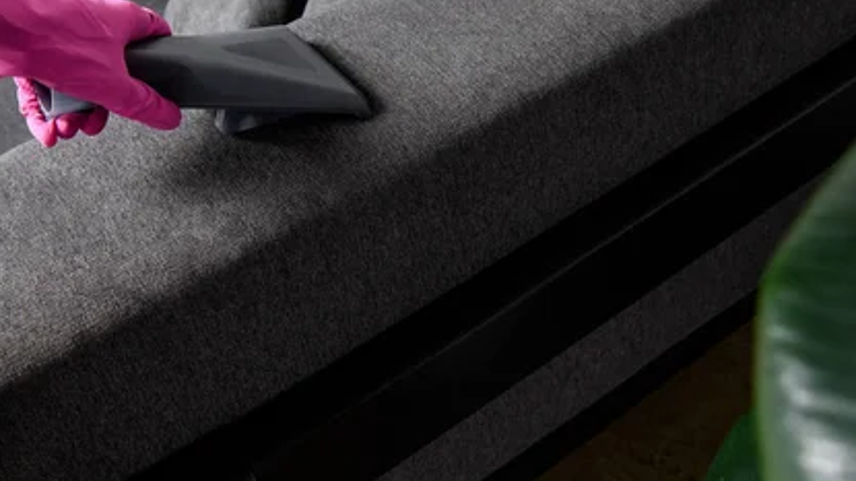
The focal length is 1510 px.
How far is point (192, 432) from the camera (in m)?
0.910
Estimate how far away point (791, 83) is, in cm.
110.6
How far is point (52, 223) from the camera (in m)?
0.897
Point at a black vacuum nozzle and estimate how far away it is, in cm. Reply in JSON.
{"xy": [236, 79], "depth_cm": 90.9}
